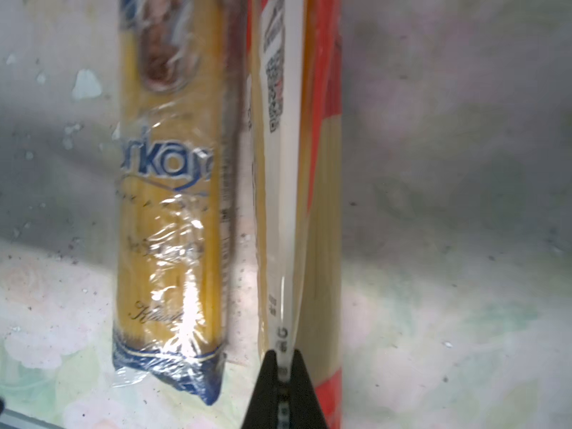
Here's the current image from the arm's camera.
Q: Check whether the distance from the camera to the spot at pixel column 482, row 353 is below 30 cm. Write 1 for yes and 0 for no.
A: 1
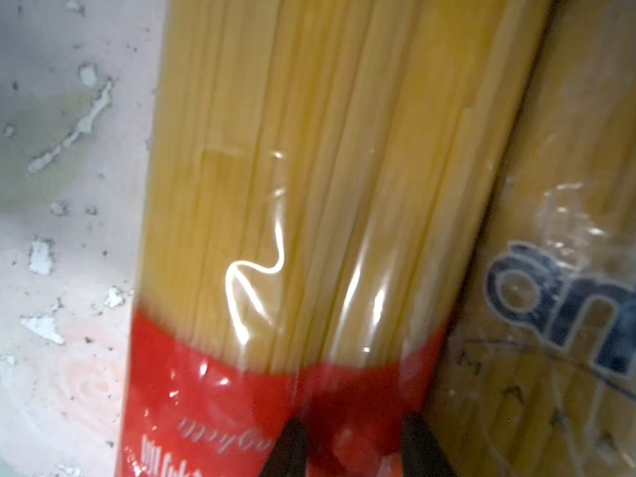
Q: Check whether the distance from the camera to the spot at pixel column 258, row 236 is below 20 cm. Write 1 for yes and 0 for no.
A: 1
